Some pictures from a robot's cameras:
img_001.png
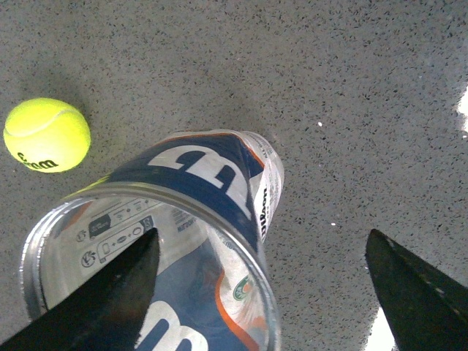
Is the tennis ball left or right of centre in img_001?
left
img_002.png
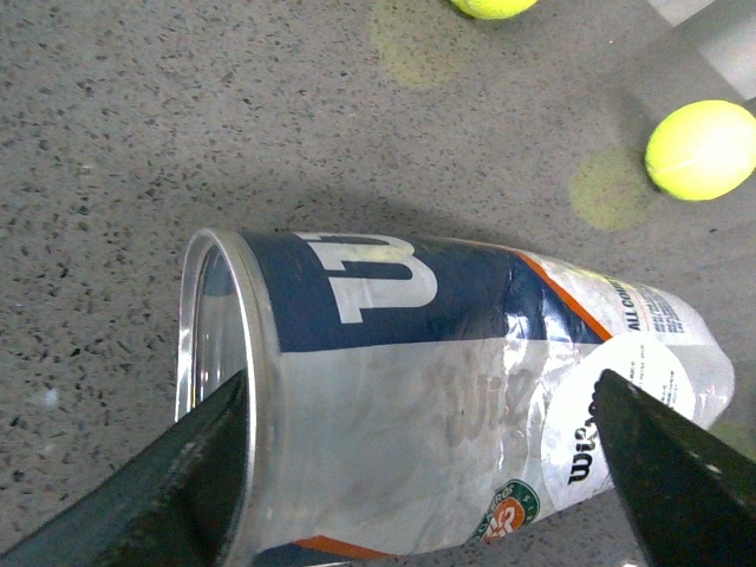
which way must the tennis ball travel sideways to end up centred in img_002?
left
